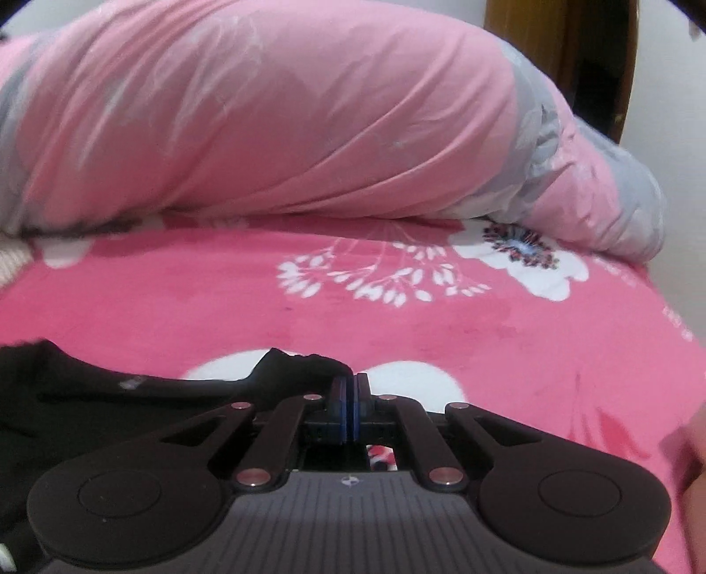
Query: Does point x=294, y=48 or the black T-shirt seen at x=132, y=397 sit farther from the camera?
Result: Point x=294, y=48.
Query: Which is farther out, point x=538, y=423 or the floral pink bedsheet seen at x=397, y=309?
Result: The floral pink bedsheet seen at x=397, y=309.
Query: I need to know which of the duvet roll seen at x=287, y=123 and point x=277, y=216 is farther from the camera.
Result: Point x=277, y=216.
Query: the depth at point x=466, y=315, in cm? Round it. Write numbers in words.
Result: Twenty-nine centimetres.
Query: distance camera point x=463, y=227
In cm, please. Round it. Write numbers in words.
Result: Forty-three centimetres.
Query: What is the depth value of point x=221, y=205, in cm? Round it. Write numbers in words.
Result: Thirty-three centimetres.
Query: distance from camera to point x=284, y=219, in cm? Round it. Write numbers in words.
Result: Thirty-six centimetres.
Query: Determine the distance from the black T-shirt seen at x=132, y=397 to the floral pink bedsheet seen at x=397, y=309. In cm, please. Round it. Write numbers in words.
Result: Twenty-two centimetres.
